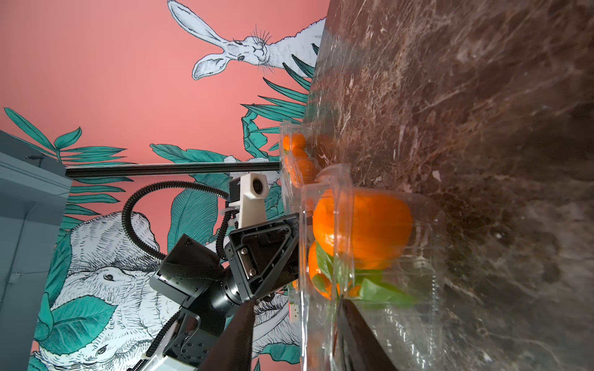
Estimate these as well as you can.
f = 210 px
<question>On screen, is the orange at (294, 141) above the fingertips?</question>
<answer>Yes.</answer>
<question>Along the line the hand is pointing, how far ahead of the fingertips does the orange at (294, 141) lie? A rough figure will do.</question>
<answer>Approx. 45 cm.</answer>
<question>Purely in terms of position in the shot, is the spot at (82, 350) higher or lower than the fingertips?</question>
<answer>Lower.</answer>
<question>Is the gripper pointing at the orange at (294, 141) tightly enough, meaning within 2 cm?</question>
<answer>No.</answer>
